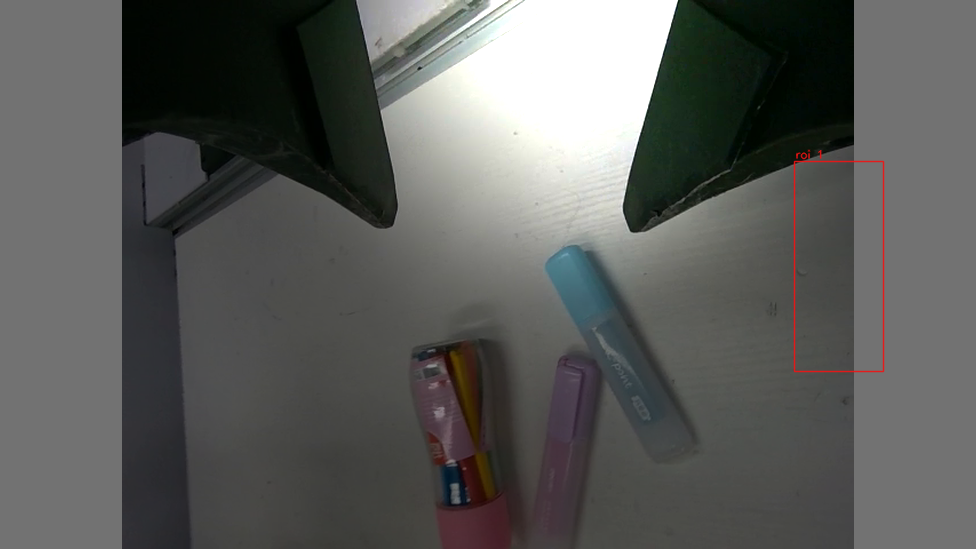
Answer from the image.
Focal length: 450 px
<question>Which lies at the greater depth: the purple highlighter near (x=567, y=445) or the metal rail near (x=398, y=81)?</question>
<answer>metal rail</answer>
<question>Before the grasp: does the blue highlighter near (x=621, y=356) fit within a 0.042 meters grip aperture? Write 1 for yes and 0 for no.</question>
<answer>1</answer>
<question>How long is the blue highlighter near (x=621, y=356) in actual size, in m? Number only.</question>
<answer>0.121</answer>
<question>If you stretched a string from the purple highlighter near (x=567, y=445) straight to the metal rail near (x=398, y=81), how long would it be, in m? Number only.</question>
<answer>0.290</answer>
